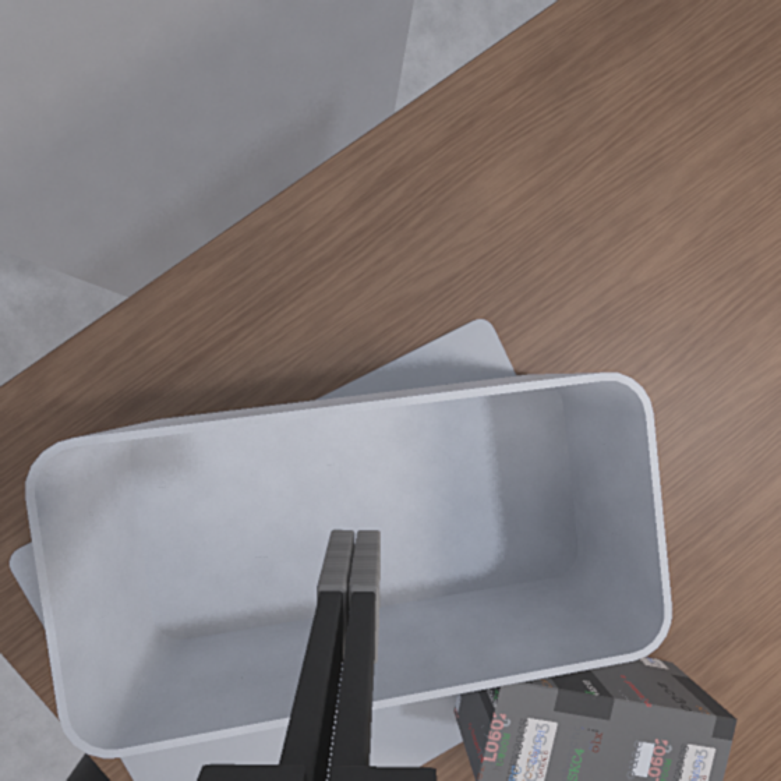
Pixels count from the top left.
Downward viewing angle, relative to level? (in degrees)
Approximately 84°
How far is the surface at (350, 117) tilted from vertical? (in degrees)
Approximately 0°
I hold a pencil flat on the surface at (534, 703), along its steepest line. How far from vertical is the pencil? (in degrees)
Approximately 90°
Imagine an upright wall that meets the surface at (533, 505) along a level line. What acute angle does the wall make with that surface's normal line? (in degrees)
Approximately 0°
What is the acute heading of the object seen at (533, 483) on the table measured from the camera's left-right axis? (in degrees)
Approximately 7°
